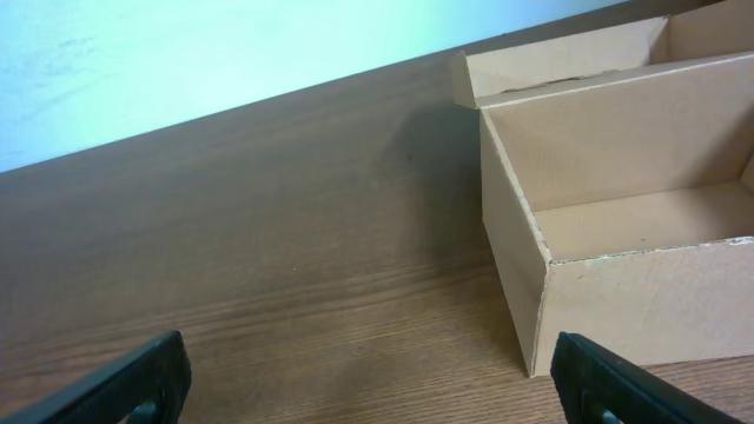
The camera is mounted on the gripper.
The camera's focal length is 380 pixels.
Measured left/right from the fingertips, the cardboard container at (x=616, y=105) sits 15 centimeters to the right.
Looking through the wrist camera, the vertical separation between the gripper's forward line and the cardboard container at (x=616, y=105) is 3 centimeters up.
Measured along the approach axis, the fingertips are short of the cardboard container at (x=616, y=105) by 18 centimeters.
